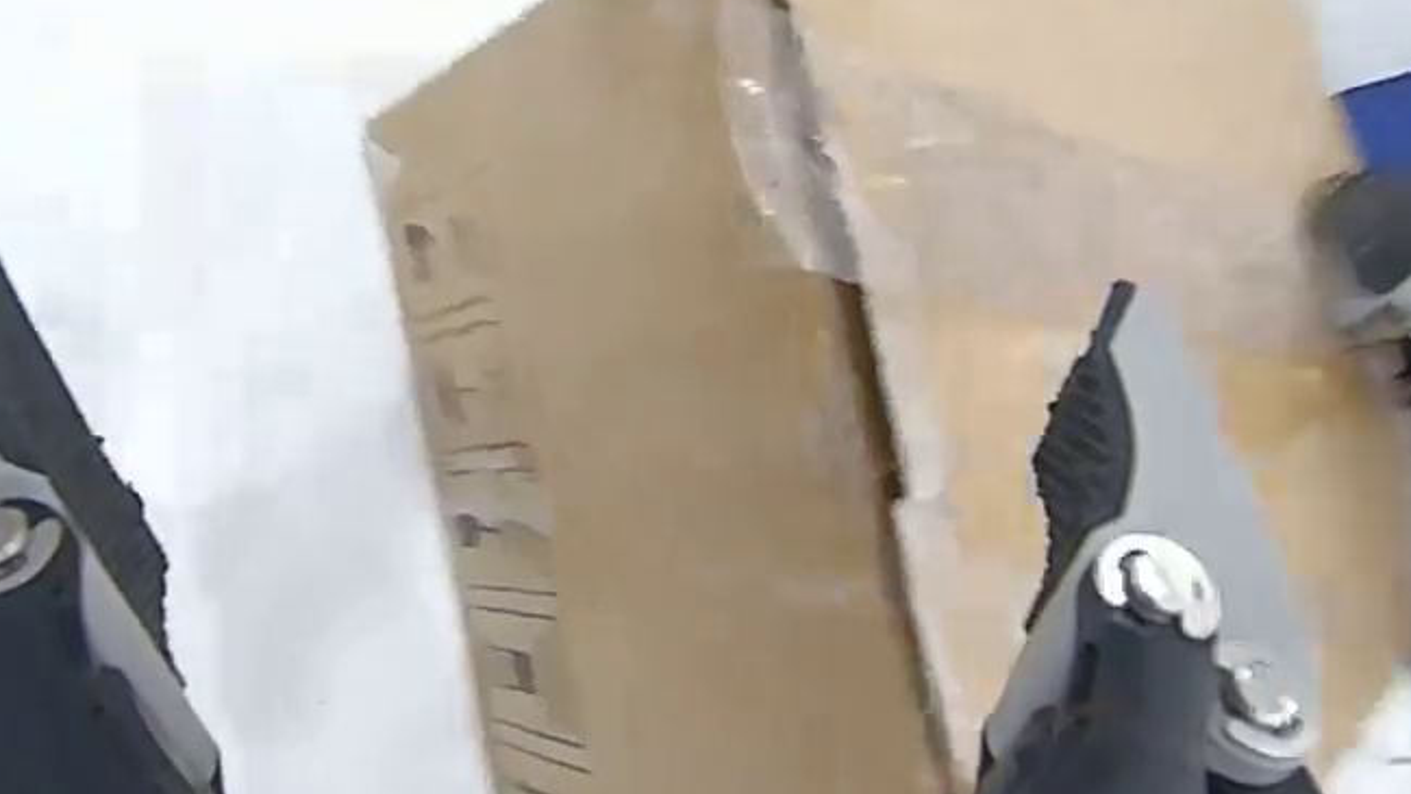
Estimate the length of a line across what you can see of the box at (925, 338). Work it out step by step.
Physical size: about 26.5 cm
Edges: (430, 450), (1299, 254)
Size in pixels = sqrt((1299 - 430)^2 + (450 - 254)^2) = 891 px
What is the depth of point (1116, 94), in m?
0.26
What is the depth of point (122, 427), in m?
0.25
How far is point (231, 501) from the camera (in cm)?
26.7
